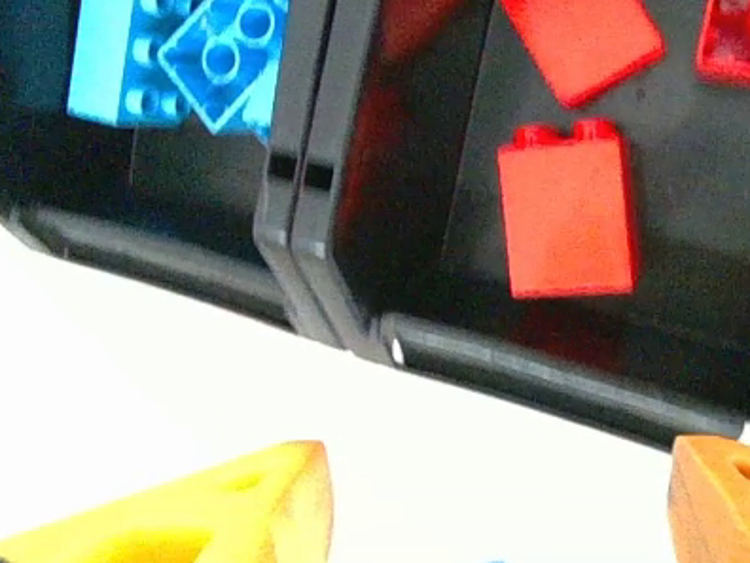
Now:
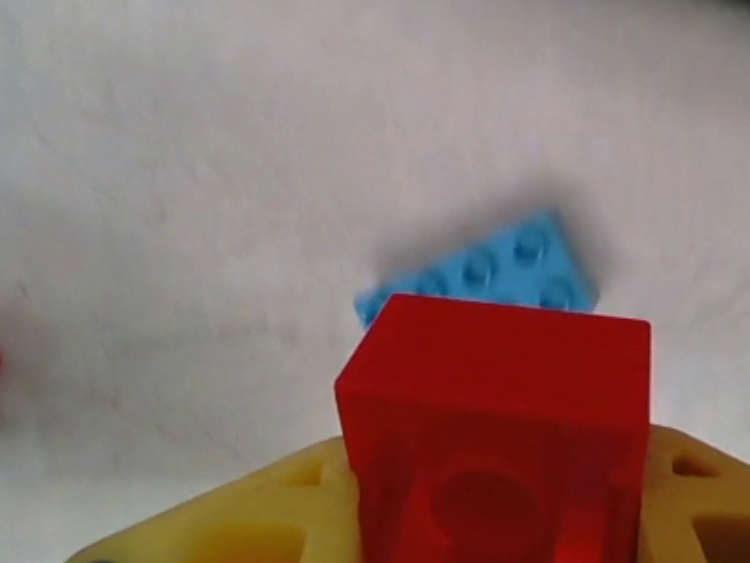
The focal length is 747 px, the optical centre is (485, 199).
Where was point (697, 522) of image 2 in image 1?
on the gripper
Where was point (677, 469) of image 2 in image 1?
on the gripper
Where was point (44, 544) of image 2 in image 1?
out of view
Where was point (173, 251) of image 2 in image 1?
out of view
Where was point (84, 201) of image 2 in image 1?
hidden
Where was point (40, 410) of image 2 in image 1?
out of view
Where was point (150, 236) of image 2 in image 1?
out of view
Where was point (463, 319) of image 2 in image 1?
on the gripper
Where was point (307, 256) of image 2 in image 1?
out of view
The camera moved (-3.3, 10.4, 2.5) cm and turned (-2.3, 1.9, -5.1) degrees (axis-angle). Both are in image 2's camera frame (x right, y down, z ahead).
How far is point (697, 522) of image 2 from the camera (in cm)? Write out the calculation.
In image 1: it moves with the camera, so can't triangulate
Depth: about 7.0 cm
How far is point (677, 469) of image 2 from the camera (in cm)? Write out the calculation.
In image 1: it moves with the camera, so can't triangulate
Depth: about 8.1 cm
